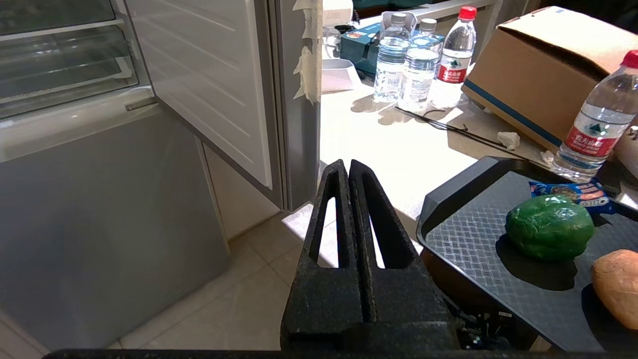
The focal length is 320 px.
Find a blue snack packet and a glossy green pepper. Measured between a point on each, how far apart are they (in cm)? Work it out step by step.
Blue snack packet: pixel (568, 191), depth ≈ 47.9 cm
Glossy green pepper: pixel (549, 227), depth ≈ 40.8 cm
Difference across the image ≈ 9.0 cm
Depth difference = 47.9 - 40.8 = 7.1 cm
Total distance = sqrt(difference across the image^2 + depth difference^2) = sqrt(9.0^2 + 7.1^2) = 11.5 cm
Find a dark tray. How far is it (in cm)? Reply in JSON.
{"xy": [463, 240], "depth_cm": 44.7}
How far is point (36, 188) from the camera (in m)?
0.752
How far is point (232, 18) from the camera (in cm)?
41.7
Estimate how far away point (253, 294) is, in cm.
130.3
